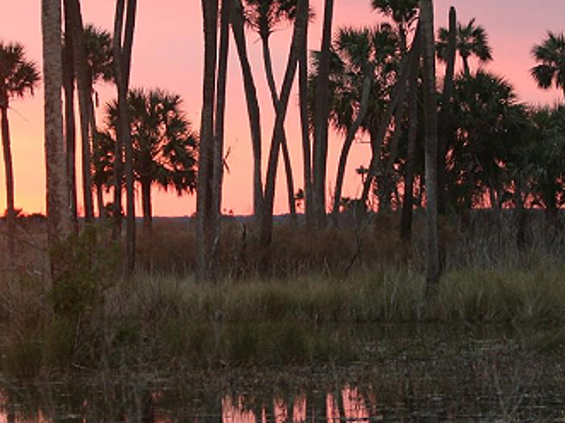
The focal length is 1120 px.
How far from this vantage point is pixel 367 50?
47709 mm

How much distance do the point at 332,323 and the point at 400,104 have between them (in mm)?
23908

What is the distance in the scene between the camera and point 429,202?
26371 millimetres

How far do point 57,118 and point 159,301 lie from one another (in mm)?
4476

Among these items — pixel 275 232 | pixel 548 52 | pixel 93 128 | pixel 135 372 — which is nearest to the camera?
pixel 135 372

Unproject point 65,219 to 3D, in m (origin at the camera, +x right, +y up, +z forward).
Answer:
(-3.55, -0.12, 18.34)

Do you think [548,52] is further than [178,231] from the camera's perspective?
Yes

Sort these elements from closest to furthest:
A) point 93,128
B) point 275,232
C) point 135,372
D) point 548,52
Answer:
point 135,372
point 275,232
point 93,128
point 548,52

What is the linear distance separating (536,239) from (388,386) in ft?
82.9

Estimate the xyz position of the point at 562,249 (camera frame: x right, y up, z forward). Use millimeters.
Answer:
(9081, -1228, 36789)

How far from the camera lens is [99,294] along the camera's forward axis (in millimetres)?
16467

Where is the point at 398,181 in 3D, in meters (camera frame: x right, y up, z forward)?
(4.82, 1.26, 46.84)

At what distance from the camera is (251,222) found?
141 feet

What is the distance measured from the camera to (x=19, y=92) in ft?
148

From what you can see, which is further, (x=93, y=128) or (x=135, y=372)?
(x=93, y=128)

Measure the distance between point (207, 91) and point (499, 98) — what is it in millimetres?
17375

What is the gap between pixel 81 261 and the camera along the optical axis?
16220 millimetres

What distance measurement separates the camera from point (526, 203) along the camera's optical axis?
44.6 m

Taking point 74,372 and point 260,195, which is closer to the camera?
point 74,372

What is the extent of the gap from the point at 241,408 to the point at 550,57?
46726 millimetres

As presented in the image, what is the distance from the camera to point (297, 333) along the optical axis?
17065 mm

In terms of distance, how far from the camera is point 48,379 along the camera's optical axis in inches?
573

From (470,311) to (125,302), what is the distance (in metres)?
7.74
